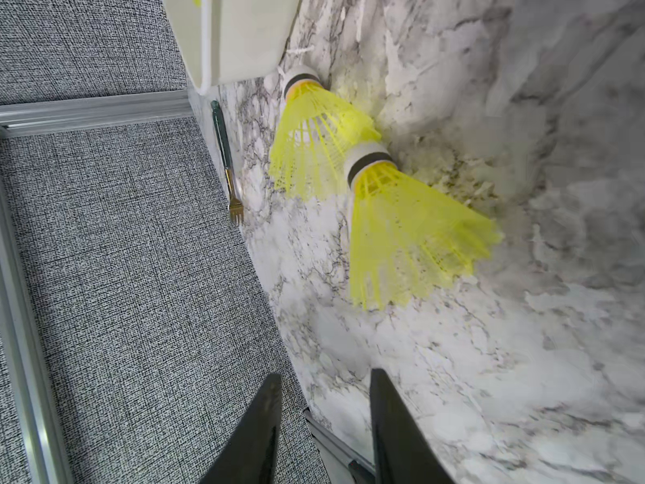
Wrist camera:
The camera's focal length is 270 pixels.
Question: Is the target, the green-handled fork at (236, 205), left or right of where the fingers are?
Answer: Left, I think.

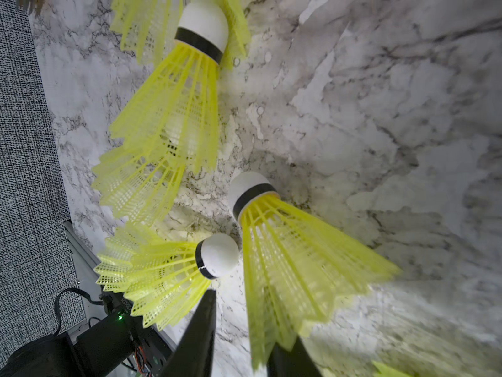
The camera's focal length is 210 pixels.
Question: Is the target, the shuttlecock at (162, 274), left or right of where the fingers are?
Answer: Left, I think.

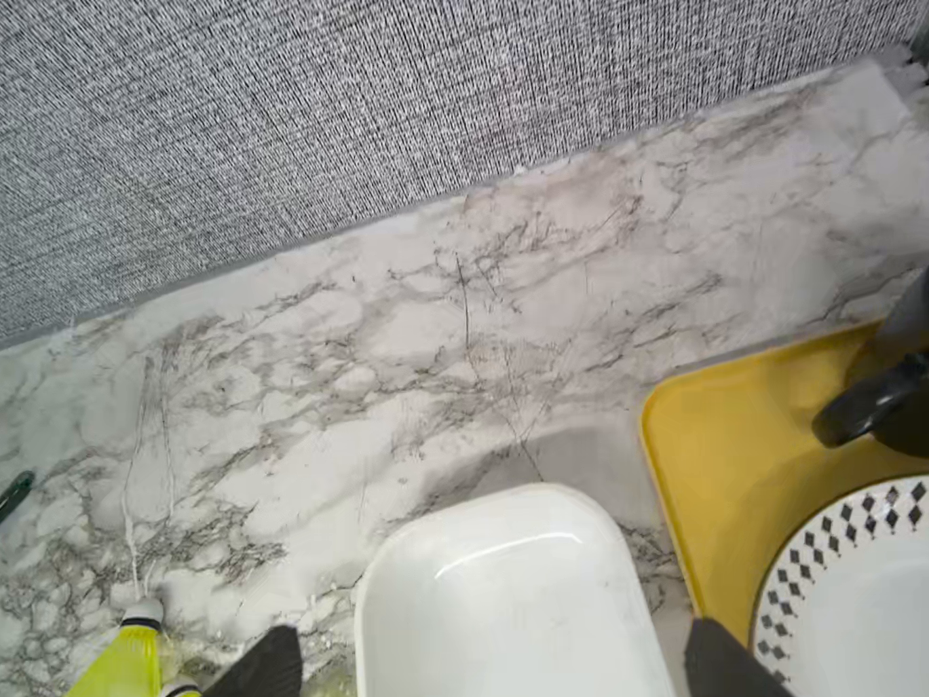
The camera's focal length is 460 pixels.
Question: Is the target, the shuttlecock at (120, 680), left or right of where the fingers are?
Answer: Left, I think.

